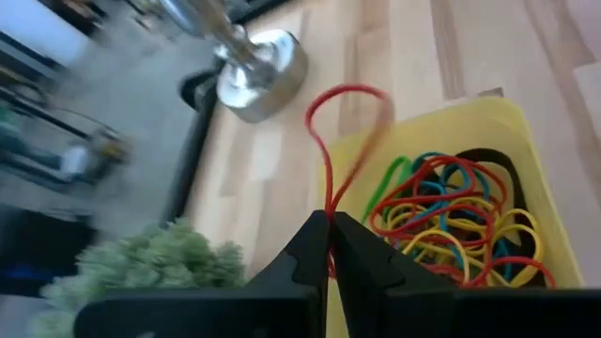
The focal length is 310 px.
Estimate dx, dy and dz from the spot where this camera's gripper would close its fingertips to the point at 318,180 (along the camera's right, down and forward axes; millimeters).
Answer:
(5, -10, 193)

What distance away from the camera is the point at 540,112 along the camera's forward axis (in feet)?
0.72

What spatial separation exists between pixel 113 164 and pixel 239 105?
2.80 metres

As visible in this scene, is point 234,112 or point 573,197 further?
point 234,112

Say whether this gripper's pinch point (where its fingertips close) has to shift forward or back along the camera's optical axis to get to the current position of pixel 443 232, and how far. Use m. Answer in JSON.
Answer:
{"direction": "forward", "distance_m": 0.066}

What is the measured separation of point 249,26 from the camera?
53.2cm

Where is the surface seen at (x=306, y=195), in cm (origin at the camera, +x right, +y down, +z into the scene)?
(0.3, 2.4, 30.2)

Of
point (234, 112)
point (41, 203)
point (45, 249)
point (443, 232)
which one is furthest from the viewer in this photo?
point (41, 203)

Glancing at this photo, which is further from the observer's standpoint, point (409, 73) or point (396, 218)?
point (409, 73)

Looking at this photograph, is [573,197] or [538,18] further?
[538,18]

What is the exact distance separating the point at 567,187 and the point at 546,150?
2.9 cm

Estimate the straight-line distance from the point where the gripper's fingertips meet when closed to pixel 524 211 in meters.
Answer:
0.14

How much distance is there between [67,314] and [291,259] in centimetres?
19.0

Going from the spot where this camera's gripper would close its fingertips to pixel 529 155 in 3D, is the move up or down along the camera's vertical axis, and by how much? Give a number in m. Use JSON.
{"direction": "up", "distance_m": 0.030}

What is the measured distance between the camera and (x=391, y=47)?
1.081 feet

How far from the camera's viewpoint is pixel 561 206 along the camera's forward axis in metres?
0.19

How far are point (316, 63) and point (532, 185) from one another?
27.7cm

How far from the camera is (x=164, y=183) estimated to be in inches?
81.99

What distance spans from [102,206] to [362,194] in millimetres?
2744

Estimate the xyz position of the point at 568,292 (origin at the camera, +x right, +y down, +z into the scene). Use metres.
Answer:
(0.031, 0.014, 0.035)

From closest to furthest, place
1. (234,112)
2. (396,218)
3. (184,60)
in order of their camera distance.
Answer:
(396,218) → (234,112) → (184,60)

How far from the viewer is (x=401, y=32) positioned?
1.085 feet

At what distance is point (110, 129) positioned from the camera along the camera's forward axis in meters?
3.05

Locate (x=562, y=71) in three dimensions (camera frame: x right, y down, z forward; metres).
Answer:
(0.193, -0.074, 0.224)

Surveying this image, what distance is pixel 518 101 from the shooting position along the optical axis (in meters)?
0.23

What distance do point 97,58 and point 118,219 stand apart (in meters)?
3.51

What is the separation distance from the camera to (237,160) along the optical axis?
0.39 metres
